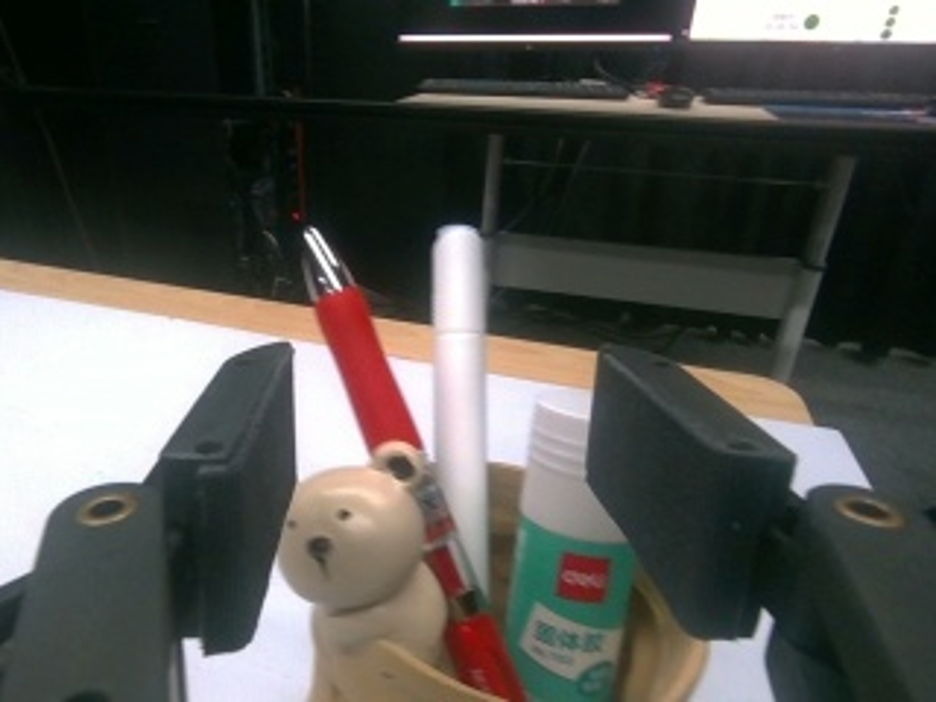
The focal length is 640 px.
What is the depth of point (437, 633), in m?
0.116
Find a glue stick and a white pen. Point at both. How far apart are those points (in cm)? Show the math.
Glue stick: pixel (574, 563), depth ≈ 13.2 cm
White pen: pixel (457, 267), depth ≈ 15.6 cm
Gap across the image ≈ 6.8 cm
Depth gap = 15.6 − 13.2 = 2.4 cm
Total distance = √(gap across the image² + depth gap²) = √(6.8² + 2.4²) = 7.2 cm
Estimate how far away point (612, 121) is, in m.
1.005
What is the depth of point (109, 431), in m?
0.311
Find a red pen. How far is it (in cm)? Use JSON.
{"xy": [484, 665], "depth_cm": 11.6}
